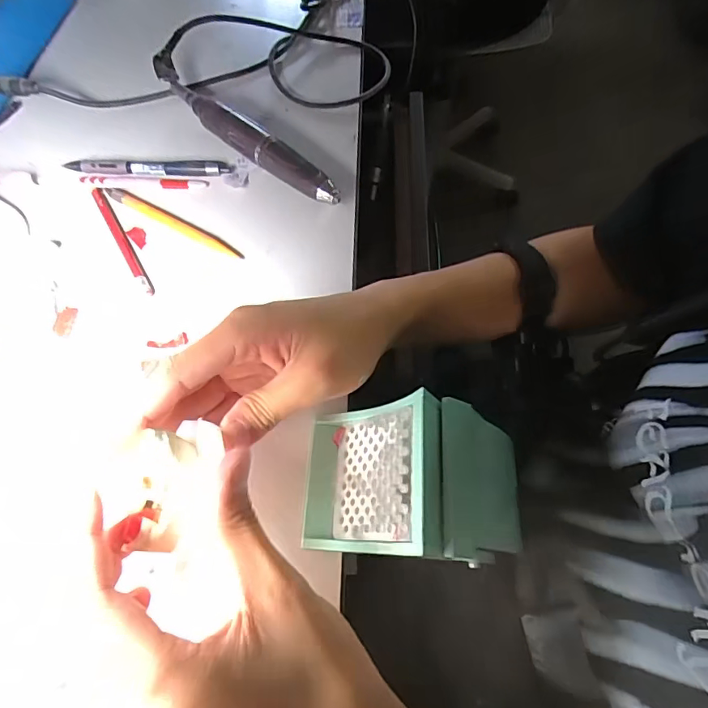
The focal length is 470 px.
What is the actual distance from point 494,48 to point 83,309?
3.635ft

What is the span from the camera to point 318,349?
0.236 meters

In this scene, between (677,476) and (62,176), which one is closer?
(677,476)

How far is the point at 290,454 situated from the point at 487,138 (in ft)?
5.562

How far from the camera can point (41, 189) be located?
385mm

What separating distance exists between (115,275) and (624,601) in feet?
1.302

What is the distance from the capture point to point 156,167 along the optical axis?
382 mm

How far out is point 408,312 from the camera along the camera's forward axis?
27.9 cm

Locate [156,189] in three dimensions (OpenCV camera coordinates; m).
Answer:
(-0.164, -0.137, 0.380)

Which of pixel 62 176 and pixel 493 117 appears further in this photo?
pixel 493 117

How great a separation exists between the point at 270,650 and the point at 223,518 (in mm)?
48

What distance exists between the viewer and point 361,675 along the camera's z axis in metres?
0.184

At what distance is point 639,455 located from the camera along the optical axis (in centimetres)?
28.9

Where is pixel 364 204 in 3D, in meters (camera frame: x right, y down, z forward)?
(0.012, -0.176, 0.549)

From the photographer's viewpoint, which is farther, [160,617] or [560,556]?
[560,556]

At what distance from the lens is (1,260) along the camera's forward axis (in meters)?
0.356

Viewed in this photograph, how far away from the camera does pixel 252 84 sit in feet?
1.425

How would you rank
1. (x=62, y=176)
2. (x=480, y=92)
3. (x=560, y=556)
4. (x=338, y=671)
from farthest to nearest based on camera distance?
(x=480, y=92) → (x=62, y=176) → (x=560, y=556) → (x=338, y=671)

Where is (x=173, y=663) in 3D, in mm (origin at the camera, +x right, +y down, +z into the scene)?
(-57, 98, 148)

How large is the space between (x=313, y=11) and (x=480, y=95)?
1.256m

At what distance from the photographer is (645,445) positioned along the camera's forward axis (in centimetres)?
28.6

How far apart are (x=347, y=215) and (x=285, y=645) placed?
0.286 m

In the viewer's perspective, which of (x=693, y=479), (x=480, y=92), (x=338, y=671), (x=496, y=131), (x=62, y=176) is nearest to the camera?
(x=338, y=671)
